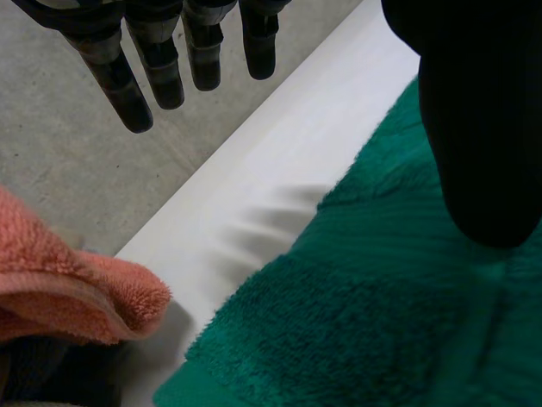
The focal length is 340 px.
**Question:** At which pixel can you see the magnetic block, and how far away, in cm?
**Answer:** Can't see any magnetic block.

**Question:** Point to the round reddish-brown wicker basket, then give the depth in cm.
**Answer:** Not visible.

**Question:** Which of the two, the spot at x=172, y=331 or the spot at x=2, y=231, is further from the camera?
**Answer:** spot at x=172, y=331

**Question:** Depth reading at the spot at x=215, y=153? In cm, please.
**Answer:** 56

